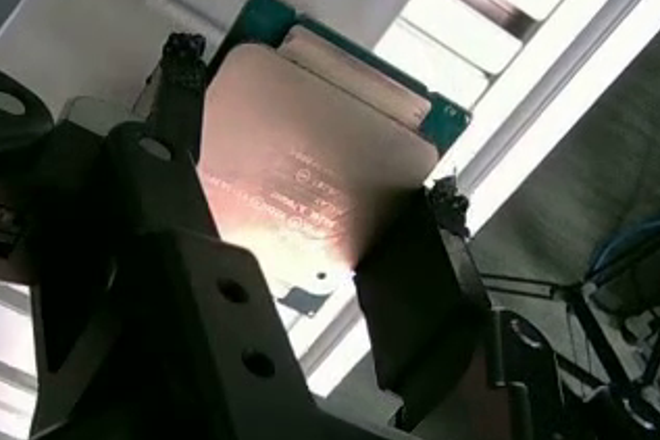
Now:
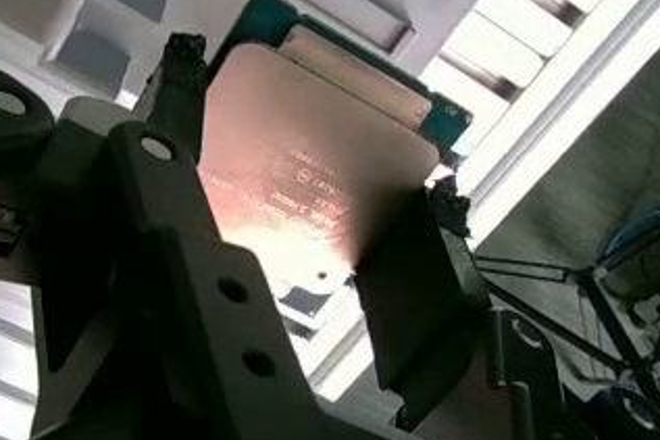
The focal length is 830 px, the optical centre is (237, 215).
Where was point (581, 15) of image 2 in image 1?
[535, 24]
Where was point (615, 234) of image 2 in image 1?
[605, 247]
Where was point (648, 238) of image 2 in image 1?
[639, 252]
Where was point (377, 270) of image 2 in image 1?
on the gripper
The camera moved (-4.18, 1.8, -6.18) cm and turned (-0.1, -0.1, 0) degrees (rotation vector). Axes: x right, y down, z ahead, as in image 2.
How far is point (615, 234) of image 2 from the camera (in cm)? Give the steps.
Same point in image 1: (605, 247)
Lens distortion: small
Corrected for the turn = (605, 247) rotated by (0.1, 0.1, 0) degrees = (607, 246)
Parallax in y = 246 - 234 = 12 px
Pixels from centre = 246 - 215 = 31 px
Depth = (focal length · move down - pixels from centre · move ahead) / parallax = (830 · 1.8 - 31 · (-6.18)) / 12 = (1494 - (-191.58)) / 12 = 1685.58 / 12 = 140.5 cm
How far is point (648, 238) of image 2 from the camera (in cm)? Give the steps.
Same point in image 1: (639, 252)
Lens distortion: small
Corrected for the turn = (639, 252) rotated by (0.1, 0.1, 0) degrees = (641, 251)
Parallax in y = 251 - 238 = 13 px
Pixels from centre = 251 - 215 = 36 px
Depth = (focal length · move down - pixels from centre · move ahead) / parallax = (830 · 1.8 - 36 · (-6.18)) / 13 = (1494 - (-222.48)) / 13 = 1716.48 / 13 = 132.0 cm
